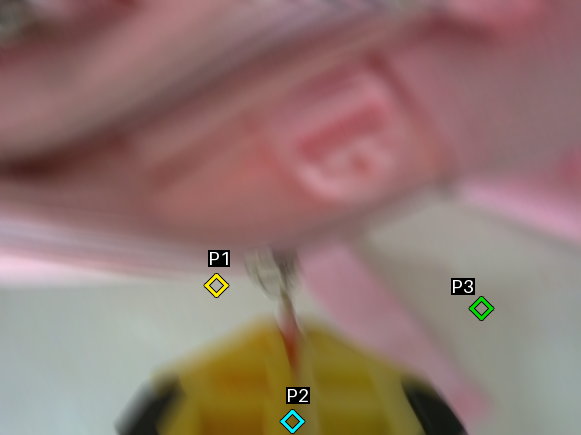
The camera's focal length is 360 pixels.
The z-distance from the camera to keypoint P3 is 145 millimeters.
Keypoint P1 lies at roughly 161 millimeters from the camera.
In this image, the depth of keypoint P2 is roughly 55 millimeters.
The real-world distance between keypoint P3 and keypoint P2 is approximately 120 millimeters.
